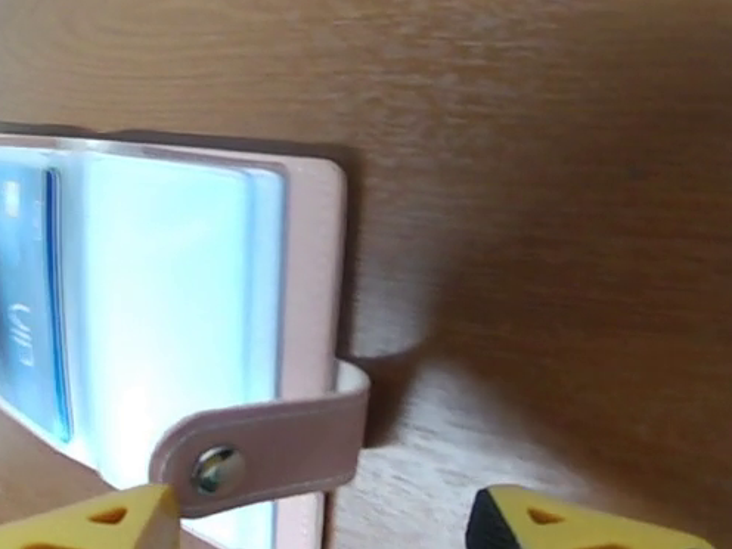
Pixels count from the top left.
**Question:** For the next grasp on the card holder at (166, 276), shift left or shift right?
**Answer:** The answer is left.

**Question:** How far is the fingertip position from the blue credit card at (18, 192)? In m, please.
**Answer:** 0.147 meters, roughly.

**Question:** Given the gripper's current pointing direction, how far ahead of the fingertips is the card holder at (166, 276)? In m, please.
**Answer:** Close to 0.066 meters.

